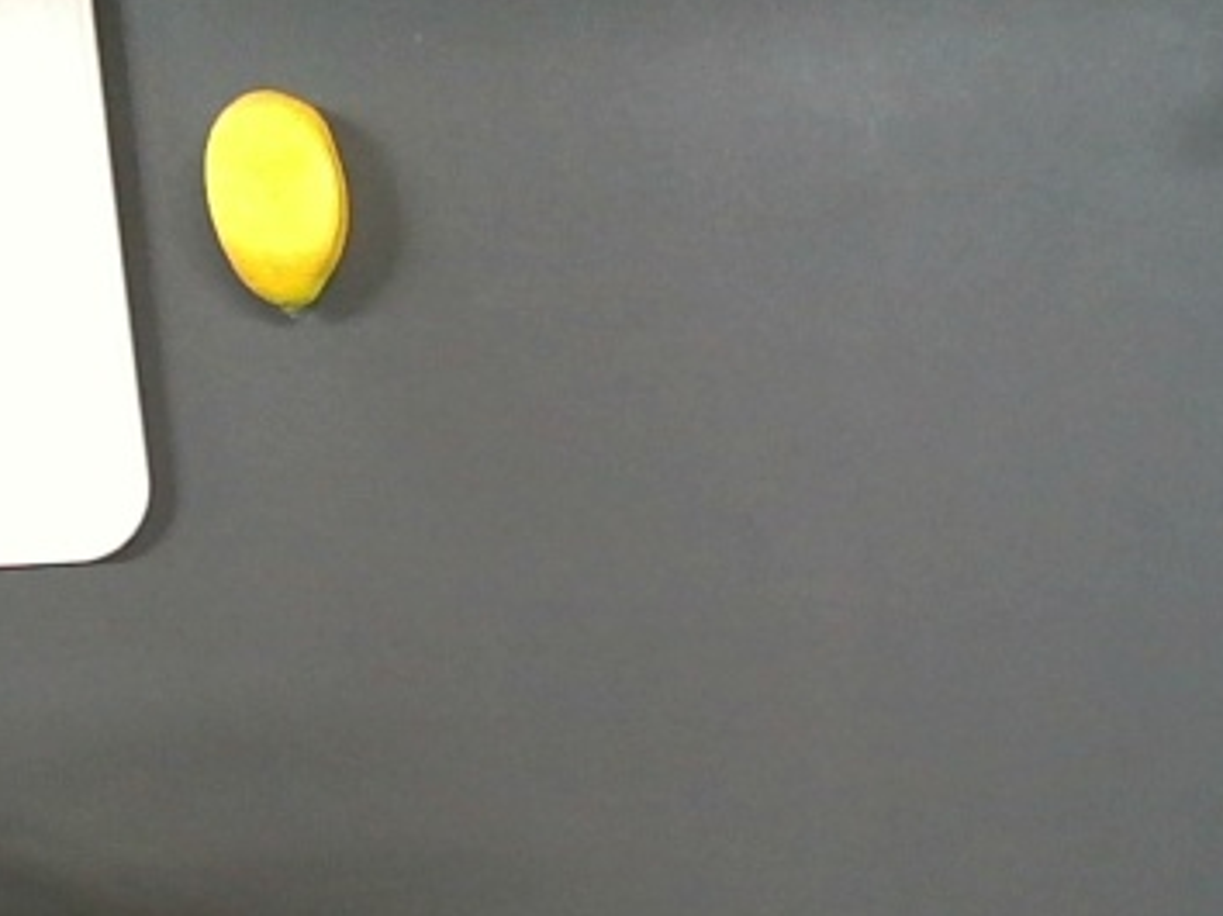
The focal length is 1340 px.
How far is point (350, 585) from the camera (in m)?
0.605
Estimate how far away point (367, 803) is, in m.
0.627
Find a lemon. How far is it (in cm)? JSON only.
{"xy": [271, 157], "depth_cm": 53.4}
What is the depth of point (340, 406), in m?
0.588
